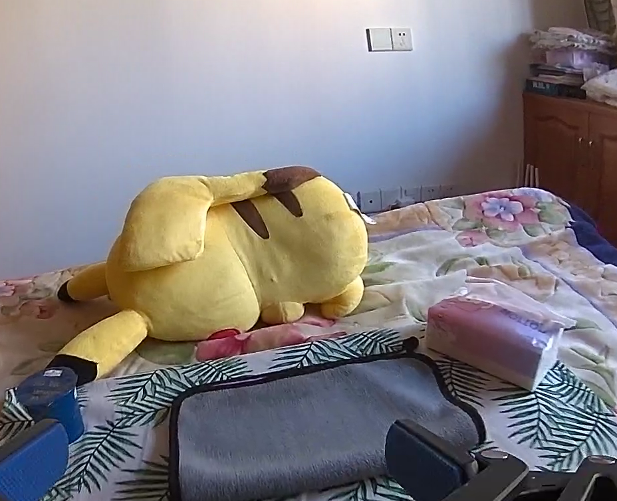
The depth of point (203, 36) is one hundred forty-nine centimetres.
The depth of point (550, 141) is one hundred seventy centimetres.
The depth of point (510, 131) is one hundred eighty-four centimetres.
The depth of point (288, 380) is fifty-three centimetres.
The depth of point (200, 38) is one hundred forty-nine centimetres.
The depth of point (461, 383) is fifty-two centimetres.
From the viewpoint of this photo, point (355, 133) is one hundred seventy-two centimetres away.
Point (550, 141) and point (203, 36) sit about one hundred thirty centimetres from each other.
